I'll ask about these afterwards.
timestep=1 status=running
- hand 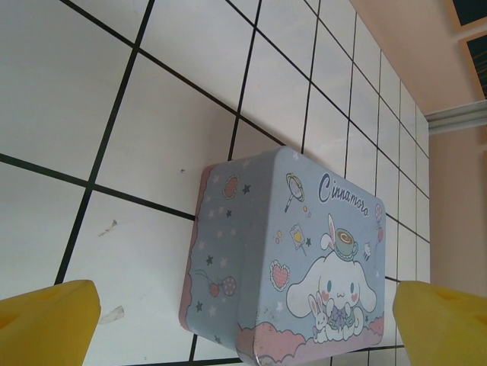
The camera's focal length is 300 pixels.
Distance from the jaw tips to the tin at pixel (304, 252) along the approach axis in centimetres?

about 8.5 cm

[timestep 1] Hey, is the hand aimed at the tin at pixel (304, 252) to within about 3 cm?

nope

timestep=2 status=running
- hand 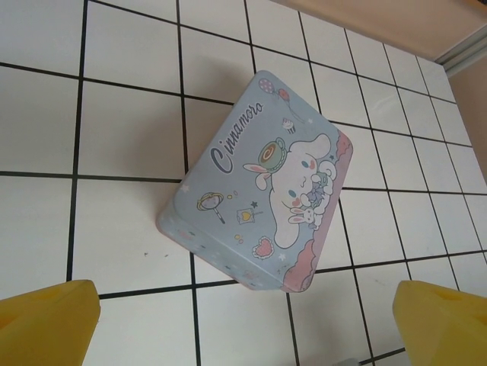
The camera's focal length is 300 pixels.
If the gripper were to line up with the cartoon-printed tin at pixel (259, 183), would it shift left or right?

right

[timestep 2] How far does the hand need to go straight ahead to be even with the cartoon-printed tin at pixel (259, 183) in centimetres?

about 15.3 cm

